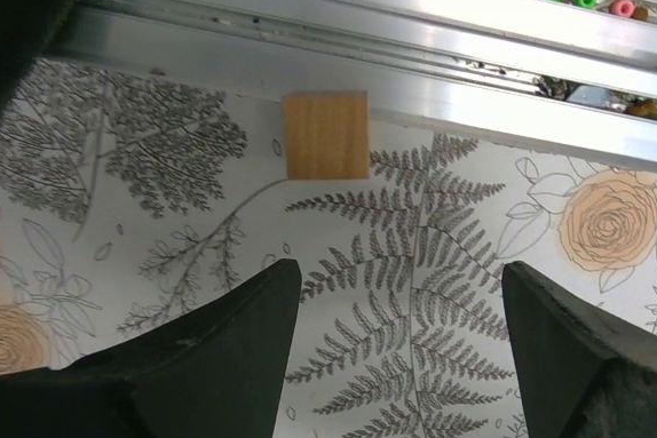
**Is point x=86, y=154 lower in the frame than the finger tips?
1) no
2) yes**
1

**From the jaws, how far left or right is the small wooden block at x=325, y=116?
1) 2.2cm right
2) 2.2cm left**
2

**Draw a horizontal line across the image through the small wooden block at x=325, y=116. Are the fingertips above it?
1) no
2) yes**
1

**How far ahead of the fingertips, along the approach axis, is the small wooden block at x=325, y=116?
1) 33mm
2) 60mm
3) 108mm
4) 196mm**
1

